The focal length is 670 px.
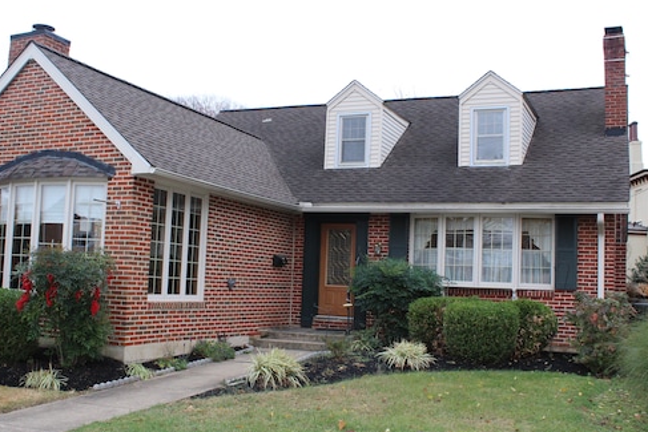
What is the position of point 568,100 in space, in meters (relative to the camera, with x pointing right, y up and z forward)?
(6.05, 2.86, 16.73)

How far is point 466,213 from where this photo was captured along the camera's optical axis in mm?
13643

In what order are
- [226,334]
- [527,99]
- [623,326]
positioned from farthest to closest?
[527,99] → [226,334] → [623,326]

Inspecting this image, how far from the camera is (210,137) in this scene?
46.8 feet

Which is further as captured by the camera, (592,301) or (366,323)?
(366,323)

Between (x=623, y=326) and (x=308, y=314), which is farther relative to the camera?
(x=308, y=314)

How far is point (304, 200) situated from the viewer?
14.7 m

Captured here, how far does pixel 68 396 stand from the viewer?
853 cm

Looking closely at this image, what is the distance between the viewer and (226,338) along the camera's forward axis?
12774 millimetres

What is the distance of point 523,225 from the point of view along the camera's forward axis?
533 inches

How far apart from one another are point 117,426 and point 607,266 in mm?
9769

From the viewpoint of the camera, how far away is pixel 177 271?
1170cm

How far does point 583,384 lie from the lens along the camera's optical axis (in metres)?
9.54

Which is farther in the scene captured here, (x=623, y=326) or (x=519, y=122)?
(x=519, y=122)

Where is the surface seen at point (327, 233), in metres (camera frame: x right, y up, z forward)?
(0.09, -0.40, 15.15)

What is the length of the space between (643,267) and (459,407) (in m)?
16.9

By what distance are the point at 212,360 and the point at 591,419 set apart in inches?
253

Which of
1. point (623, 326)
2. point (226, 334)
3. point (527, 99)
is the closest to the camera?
point (623, 326)

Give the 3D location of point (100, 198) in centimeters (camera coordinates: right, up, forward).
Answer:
(-367, 28, 1081)

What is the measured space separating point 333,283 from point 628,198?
6217 millimetres

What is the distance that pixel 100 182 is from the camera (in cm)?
1087

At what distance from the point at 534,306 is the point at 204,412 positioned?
6.66 m

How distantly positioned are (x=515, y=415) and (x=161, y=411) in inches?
158
